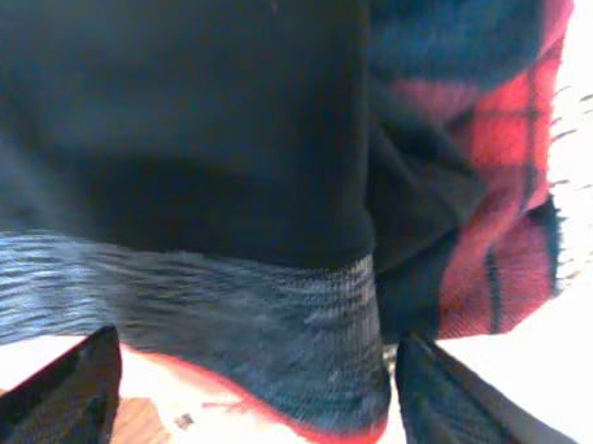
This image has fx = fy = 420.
### Work out where to send the fingers, relative to themselves, to reach the cloth at pixel x=130, y=177. Reply in plain English.
Relative to the jaws and in their own frame, the cloth at pixel x=130, y=177 is 1.2in left, 1.4in up and 1.0in forward.

